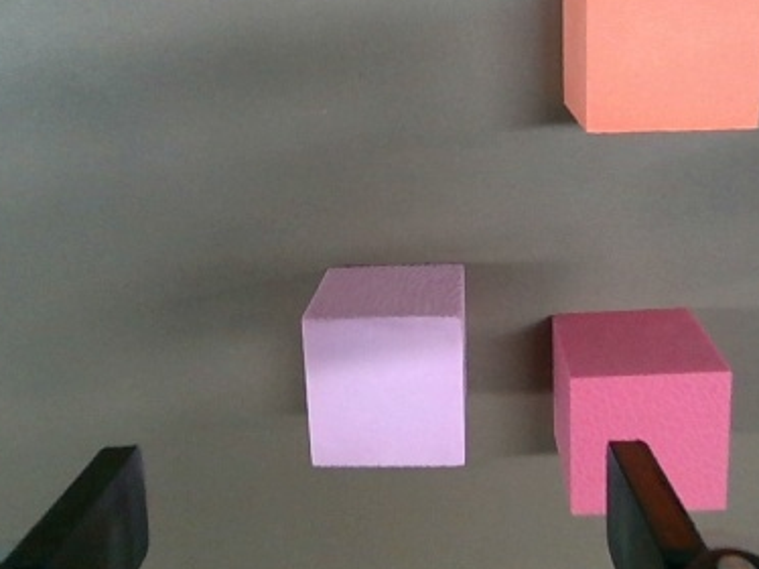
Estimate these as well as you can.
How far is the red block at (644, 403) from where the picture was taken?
Estimated at 0.293 m.
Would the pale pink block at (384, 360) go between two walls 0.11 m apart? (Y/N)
Y
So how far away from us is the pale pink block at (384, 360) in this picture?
Estimated at 0.285 m.
